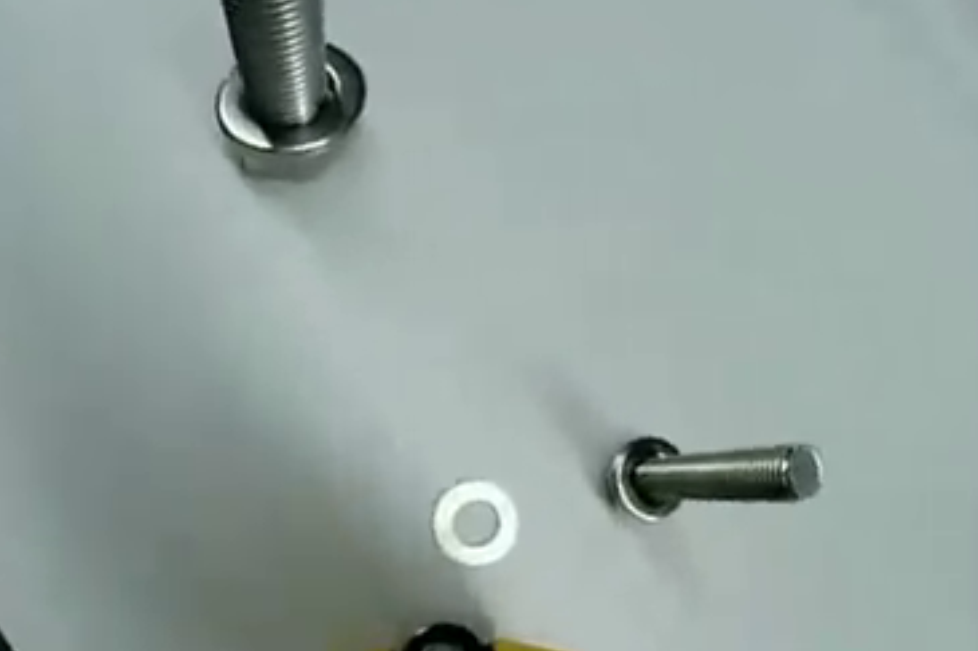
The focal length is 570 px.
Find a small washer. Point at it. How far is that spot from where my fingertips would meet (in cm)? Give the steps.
Where the fingertips would meet: at (460, 630), depth ~ 12.8 cm
Small washer: at (462, 496), depth ~ 12.8 cm
Forward = object depth - fingertip depth = 12.8 - 12.8 = 0.0 cm
Right of the fingertips ~ 0.0 cm
Down from the fingertips ~ -3.3 cm
Total distance = sqrt(forward**2 + right**2 + down**2) = sqrt(0.0**2 + 0.0**2 + (-3.3)**2) = 3.3 cm
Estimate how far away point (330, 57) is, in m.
0.12
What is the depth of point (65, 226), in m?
0.13
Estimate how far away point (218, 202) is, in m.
0.13
